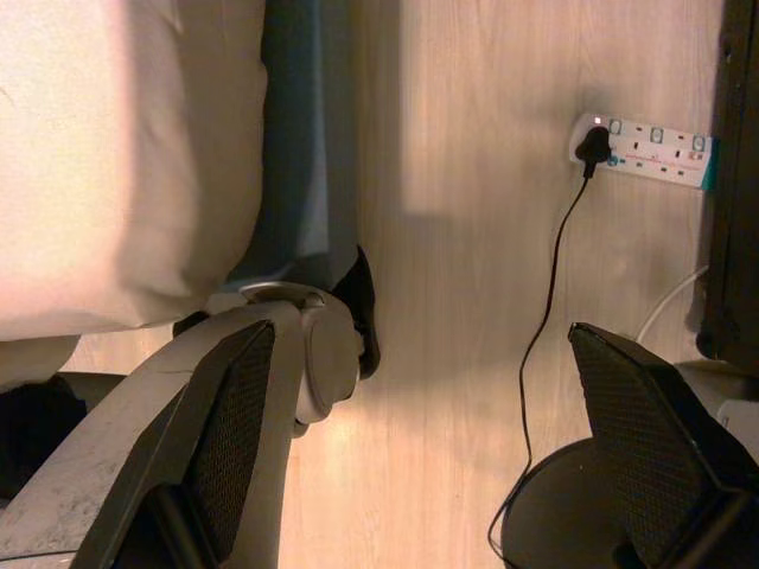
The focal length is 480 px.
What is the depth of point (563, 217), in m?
0.58
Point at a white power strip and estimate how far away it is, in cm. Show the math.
Location: (646, 148)
Edge pixels: (572, 134), (712, 164)
Apparent size = √((712 − 572)² + (164 − 134)²) = 143 px
Real size ≈ 16.0 cm
Depth = focal length × real size ÷ apparent size = 480 × 16.0 ÷ 143 = 53.7 cm
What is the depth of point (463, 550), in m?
0.64
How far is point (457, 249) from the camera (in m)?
0.60
